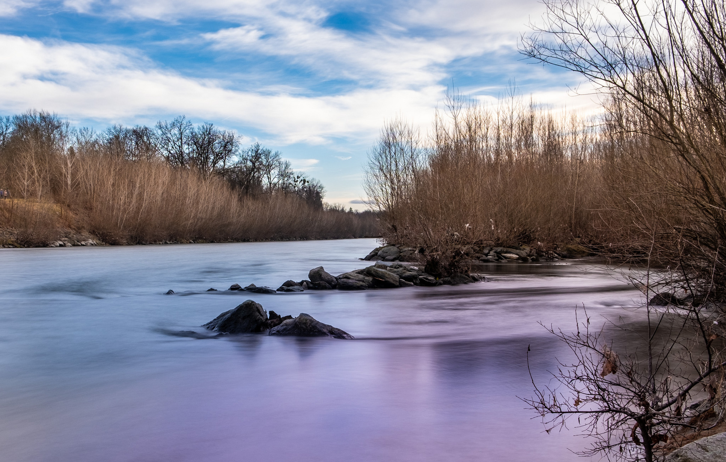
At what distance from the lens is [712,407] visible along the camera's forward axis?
320cm

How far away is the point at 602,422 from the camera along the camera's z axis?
13.1 feet

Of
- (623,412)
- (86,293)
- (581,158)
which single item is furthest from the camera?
(581,158)

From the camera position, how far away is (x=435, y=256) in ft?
48.8

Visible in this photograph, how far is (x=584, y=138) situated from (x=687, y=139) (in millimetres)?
27493

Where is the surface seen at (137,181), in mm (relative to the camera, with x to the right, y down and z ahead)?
(-17121, -3781, 38875)

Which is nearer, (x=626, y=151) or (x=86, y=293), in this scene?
(x=626, y=151)

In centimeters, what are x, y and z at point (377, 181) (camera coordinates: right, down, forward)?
(82, -274, 2845)

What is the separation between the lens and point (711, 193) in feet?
19.3

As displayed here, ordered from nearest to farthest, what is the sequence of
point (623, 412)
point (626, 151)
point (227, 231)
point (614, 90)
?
1. point (623, 412)
2. point (614, 90)
3. point (626, 151)
4. point (227, 231)

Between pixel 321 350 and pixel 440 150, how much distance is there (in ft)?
55.6

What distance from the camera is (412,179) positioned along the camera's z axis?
24.4m

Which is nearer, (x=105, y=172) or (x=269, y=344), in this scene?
(x=269, y=344)

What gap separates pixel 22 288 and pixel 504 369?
502 inches

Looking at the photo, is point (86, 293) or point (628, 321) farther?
point (86, 293)

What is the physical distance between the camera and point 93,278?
15.8 meters

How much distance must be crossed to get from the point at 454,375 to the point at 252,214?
2094 inches

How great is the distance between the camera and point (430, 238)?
14.8 meters

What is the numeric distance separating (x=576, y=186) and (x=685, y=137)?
21663 millimetres

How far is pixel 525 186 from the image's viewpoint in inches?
933

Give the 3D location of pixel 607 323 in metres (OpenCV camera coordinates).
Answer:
(4.06, 1.54, 8.51)

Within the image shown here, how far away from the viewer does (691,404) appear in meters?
4.20

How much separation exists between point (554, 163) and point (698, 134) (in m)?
21.9
